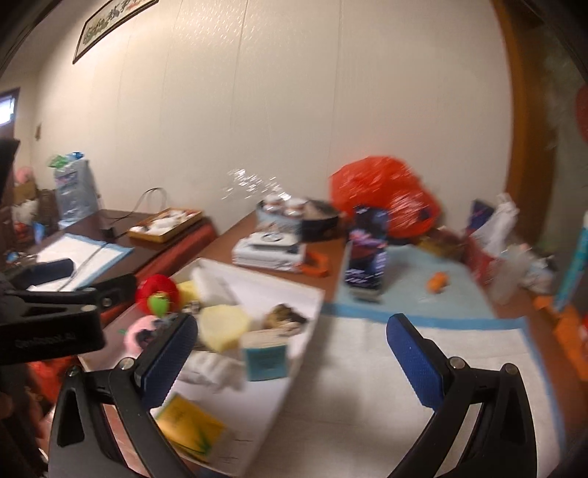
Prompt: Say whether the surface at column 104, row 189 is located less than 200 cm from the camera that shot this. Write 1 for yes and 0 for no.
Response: 1

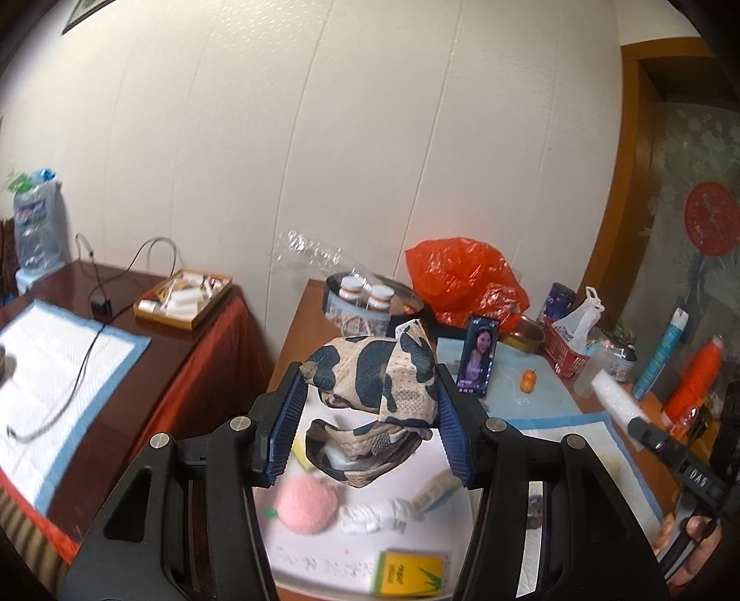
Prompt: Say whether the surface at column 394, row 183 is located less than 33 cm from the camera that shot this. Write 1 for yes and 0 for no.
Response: 0

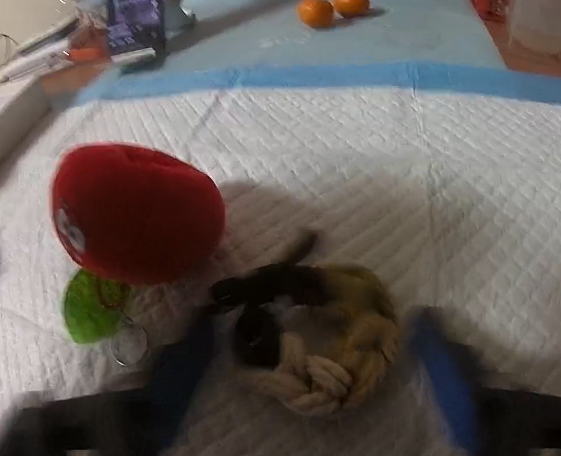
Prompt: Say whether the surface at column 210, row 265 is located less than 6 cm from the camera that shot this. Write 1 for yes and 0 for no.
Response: 0

